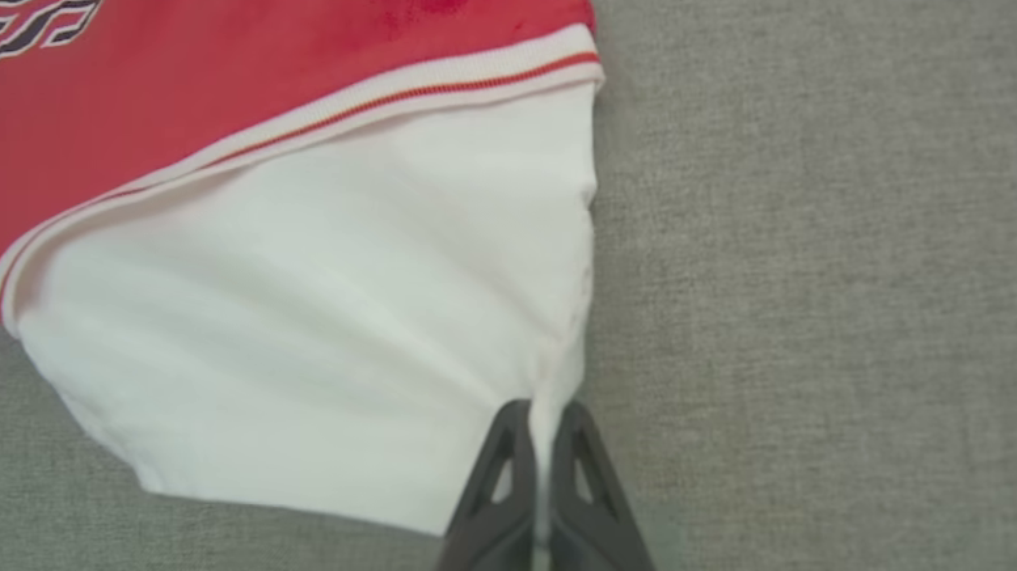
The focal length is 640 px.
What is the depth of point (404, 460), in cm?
14.5
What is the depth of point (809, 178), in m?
0.154
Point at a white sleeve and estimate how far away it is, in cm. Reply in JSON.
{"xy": [304, 325], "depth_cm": 15.0}
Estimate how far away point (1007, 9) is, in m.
0.155
